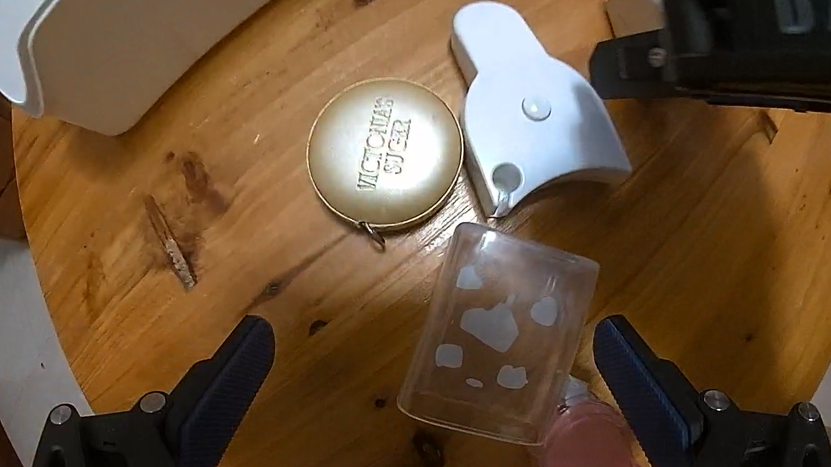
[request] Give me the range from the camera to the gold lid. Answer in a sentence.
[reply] The gold lid has a depth from the camera of 0.117 m.
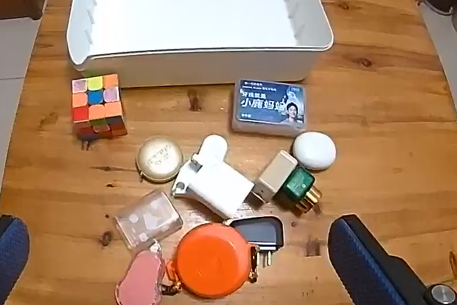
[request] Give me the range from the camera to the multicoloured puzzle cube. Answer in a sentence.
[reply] The multicoloured puzzle cube has a depth from the camera of 0.407 m.
